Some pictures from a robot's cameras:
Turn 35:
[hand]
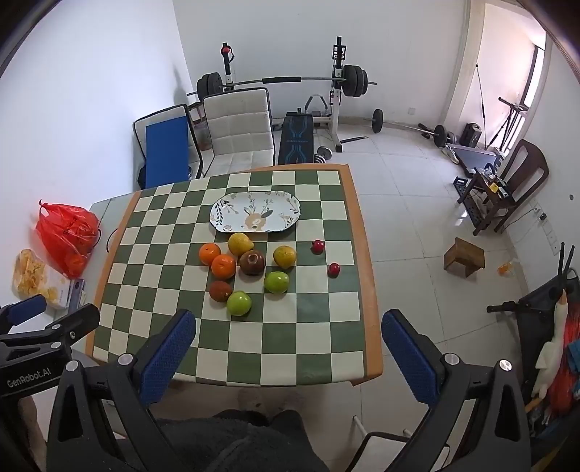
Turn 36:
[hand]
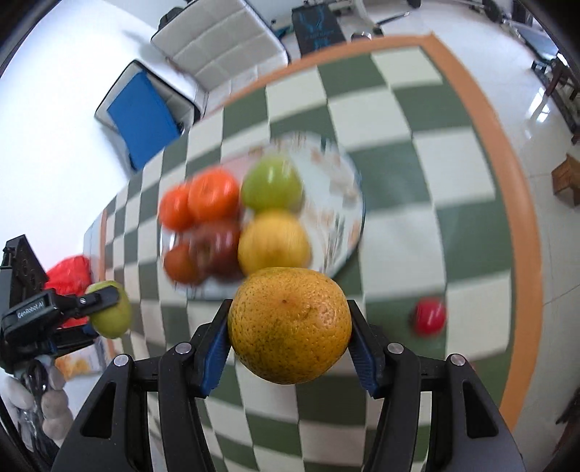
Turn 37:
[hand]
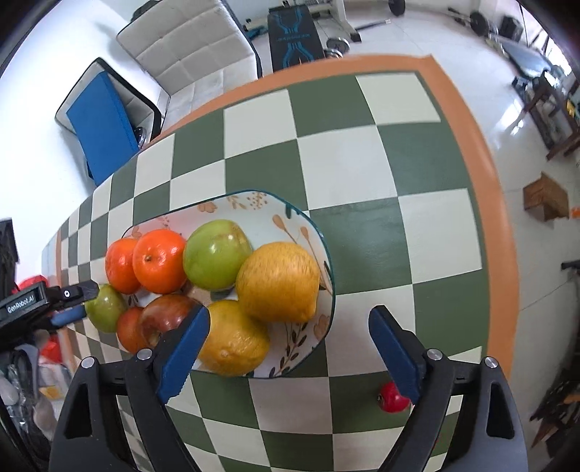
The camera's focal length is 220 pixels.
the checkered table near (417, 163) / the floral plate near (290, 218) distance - 129 millimetres
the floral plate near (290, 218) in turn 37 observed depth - 171 millimetres
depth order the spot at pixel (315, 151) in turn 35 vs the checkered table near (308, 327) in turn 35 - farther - the spot at pixel (315, 151) in turn 35
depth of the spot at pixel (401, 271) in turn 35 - 1330 millimetres
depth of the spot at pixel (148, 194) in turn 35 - 776 millimetres
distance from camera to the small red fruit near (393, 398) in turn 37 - 140 millimetres
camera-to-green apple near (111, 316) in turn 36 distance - 173 millimetres
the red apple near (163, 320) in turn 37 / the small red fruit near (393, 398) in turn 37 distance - 201 millimetres
